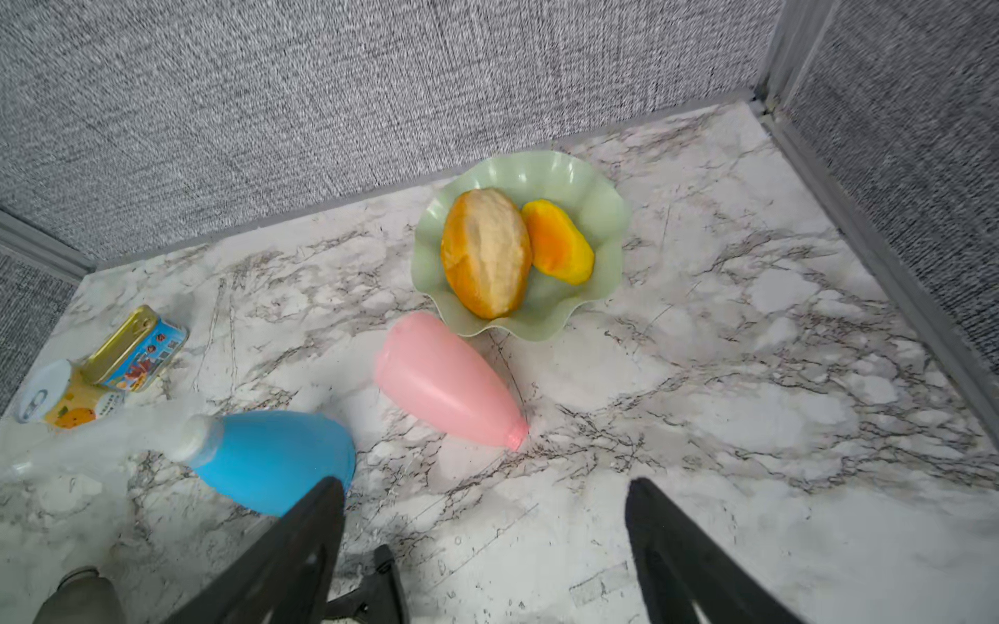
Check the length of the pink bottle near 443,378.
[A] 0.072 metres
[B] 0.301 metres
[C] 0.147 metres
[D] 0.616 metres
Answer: [C]
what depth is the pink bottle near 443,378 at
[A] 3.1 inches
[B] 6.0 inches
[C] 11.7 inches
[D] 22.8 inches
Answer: [C]
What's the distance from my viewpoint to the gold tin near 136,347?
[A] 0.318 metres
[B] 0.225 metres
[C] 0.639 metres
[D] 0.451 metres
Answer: [D]
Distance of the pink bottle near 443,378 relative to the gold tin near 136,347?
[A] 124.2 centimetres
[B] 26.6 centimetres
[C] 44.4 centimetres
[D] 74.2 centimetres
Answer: [C]
